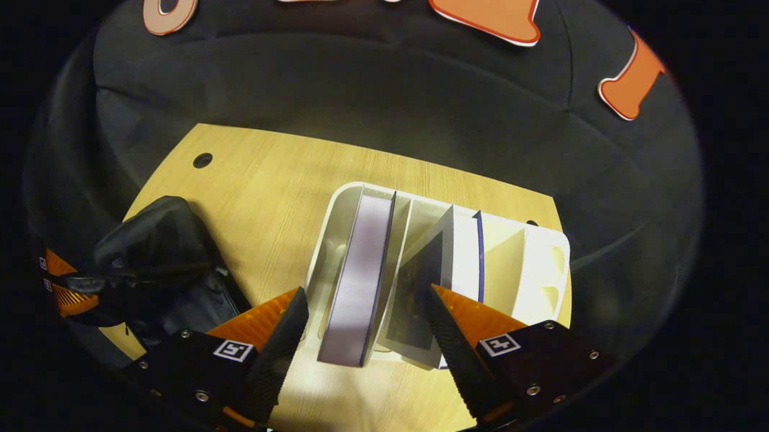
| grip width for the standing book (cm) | 2.9 |
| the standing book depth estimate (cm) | 14.9 |
